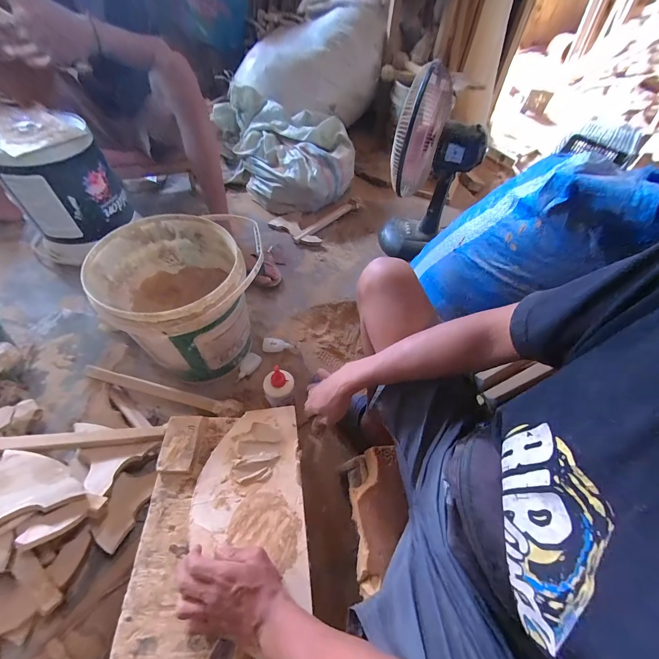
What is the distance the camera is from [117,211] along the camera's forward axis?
0.95 metres

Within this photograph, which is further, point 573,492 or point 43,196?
point 43,196

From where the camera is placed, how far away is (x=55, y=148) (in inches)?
29.77

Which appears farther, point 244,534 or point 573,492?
point 244,534

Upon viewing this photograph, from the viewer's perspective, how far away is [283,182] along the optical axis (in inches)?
46.05

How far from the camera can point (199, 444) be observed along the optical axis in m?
0.53

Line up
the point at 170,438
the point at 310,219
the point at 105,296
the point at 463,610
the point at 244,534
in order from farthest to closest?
the point at 310,219 > the point at 105,296 > the point at 170,438 > the point at 244,534 > the point at 463,610

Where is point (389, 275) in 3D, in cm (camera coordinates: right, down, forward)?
(9.8, -8.8, 48.2)

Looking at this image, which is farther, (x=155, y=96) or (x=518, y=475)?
(x=155, y=96)

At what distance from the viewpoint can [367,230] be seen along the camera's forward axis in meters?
1.25

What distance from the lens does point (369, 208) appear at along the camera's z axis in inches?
51.35

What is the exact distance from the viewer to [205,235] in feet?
2.35

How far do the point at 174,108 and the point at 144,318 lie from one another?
0.60 metres

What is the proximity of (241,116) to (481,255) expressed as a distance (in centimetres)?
124.1

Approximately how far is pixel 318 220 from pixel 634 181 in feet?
3.33

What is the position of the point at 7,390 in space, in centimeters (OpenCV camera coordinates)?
(-73.6, 14.0, 67.6)

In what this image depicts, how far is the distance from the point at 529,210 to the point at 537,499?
1.498 ft

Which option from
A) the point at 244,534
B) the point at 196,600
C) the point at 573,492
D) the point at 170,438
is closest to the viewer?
the point at 573,492

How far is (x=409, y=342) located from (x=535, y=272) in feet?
0.96

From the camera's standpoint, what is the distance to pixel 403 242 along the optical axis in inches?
45.16

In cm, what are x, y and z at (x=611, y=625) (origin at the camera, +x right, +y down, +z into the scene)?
(18.1, 19.0, 19.0)

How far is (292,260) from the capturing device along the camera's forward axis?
109.7 cm

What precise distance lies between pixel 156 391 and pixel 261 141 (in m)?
1.01
